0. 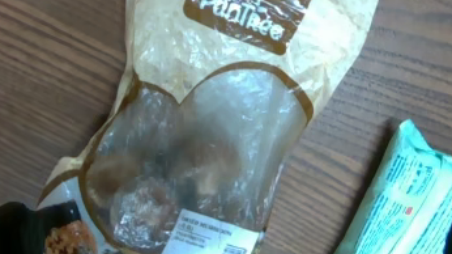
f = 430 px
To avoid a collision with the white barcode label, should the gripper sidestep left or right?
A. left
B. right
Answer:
B.
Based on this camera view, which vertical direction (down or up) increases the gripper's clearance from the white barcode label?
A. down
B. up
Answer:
B.
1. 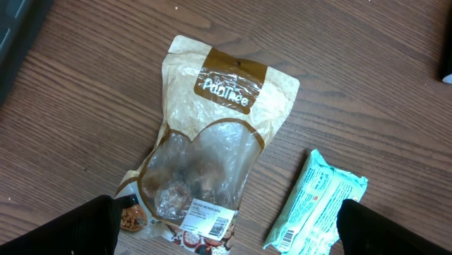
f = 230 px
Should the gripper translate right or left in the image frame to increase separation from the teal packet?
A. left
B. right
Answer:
A.
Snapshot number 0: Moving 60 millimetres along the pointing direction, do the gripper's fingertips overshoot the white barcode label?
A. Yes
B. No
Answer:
B.
